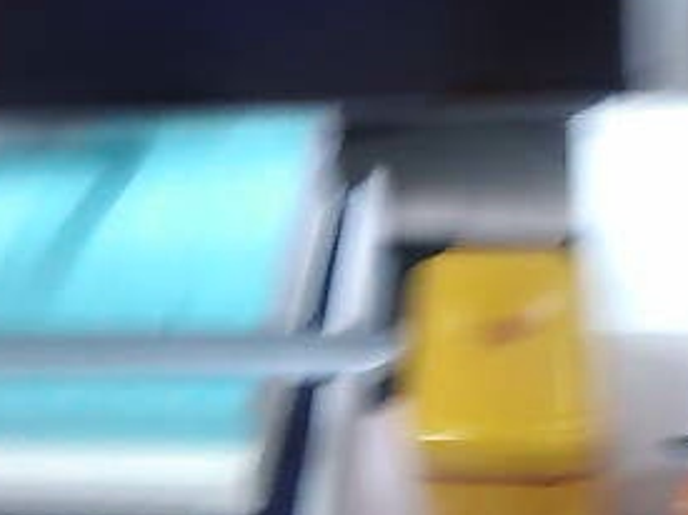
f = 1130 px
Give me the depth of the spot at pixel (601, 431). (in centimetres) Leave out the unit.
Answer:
34.2
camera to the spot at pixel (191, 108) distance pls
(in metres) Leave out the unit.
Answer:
0.397
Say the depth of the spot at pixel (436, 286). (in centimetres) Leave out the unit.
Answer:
38.6
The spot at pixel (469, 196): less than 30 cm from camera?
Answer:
no
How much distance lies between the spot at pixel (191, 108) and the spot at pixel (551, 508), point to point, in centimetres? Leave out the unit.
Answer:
17.9
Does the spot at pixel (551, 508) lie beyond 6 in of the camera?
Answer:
yes
